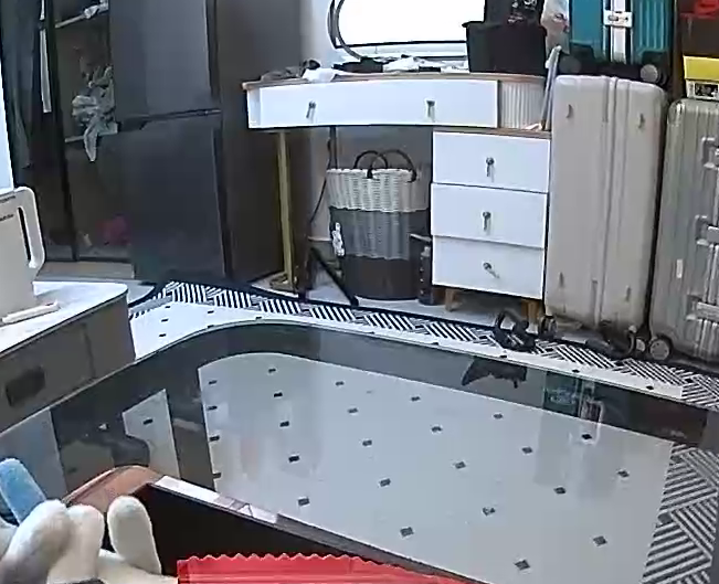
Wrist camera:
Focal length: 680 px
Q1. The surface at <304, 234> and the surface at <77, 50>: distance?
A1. It comes to 131.6 centimetres.

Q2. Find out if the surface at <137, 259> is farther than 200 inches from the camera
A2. Nope.

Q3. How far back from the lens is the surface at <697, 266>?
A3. It's roughly 164.4 centimetres from the lens.

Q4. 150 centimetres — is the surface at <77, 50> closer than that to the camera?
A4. Nope.

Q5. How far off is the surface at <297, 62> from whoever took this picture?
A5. 247.7 centimetres.

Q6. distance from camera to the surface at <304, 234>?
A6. Its depth is about 249.3 centimetres.

